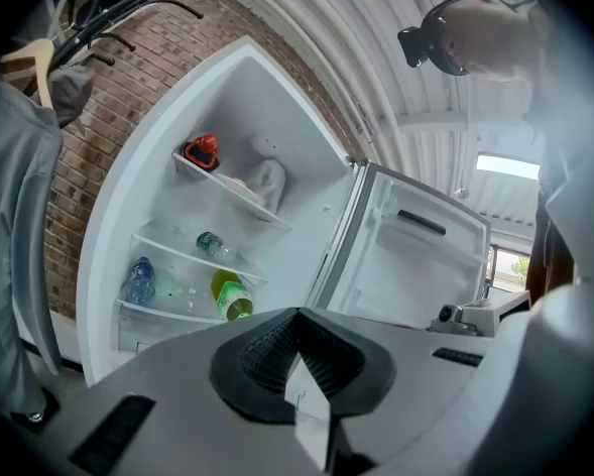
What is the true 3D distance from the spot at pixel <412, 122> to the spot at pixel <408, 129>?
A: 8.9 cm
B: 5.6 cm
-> A: 8.9 cm
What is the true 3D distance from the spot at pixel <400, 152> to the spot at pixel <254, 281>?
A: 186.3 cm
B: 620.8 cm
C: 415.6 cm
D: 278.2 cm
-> A: 186.3 cm
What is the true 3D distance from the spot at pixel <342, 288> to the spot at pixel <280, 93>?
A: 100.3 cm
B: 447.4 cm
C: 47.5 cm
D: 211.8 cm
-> C: 47.5 cm
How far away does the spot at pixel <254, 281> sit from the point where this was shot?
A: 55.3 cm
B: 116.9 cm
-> A: 55.3 cm
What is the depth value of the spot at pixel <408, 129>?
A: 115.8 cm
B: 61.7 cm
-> A: 115.8 cm
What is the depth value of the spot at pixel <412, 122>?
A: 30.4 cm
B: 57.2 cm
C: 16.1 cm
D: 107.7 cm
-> D: 107.7 cm
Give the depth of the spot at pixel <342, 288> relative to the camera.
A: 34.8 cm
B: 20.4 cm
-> A: 34.8 cm
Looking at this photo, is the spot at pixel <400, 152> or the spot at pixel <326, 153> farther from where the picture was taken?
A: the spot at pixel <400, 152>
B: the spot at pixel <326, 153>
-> A: the spot at pixel <400, 152>
